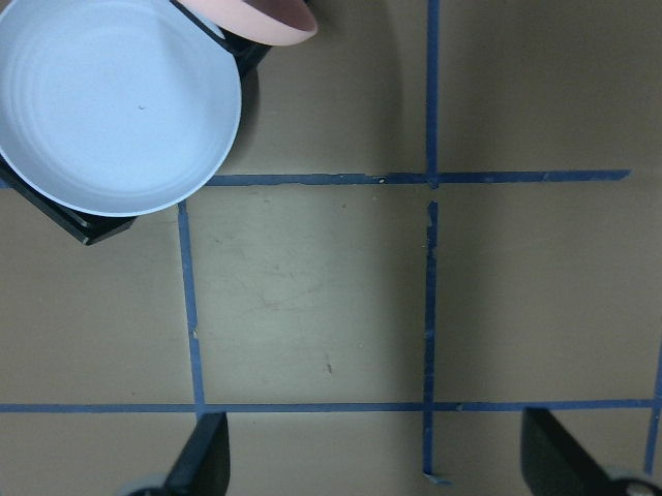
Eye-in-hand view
the plate at pixel x=120, y=97 lateral displacement relative to the gripper: 19.7 centimeters left
forward reach from fingertips to the plate at pixel x=120, y=97: 26.9 centimeters
